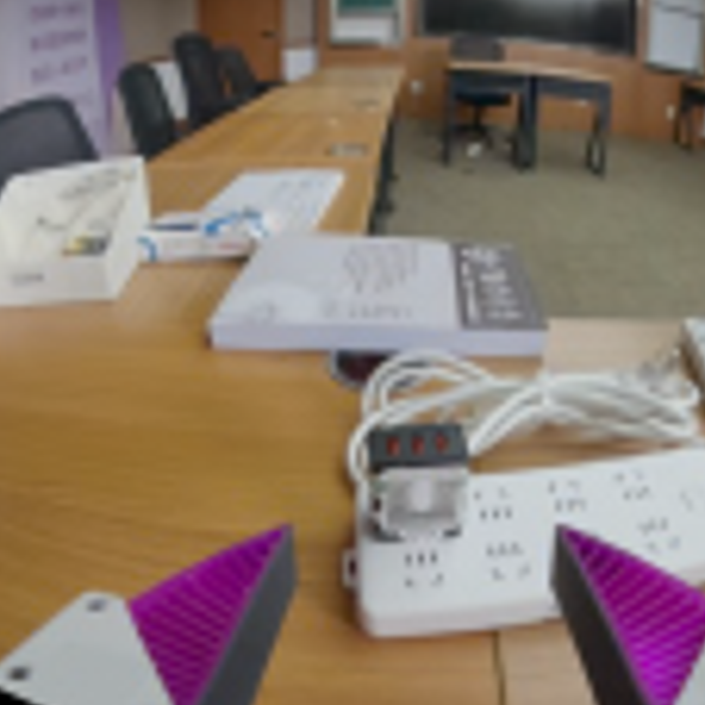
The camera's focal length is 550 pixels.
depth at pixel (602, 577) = 11 cm
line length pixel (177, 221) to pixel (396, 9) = 516 cm
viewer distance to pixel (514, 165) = 372 cm
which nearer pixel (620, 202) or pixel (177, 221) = pixel (177, 221)
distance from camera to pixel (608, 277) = 219 cm
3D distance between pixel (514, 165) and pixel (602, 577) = 404 cm
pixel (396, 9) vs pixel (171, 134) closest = pixel (171, 134)
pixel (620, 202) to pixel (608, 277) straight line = 123 cm
